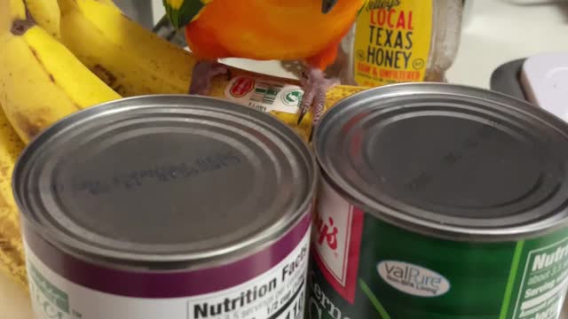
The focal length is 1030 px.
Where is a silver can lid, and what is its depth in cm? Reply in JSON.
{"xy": [165, 180], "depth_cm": 27.0}
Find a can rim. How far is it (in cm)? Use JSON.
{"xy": [163, 259], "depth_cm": 24.2}
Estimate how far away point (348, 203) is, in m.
0.267
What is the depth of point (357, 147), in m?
0.288
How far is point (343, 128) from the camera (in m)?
0.296
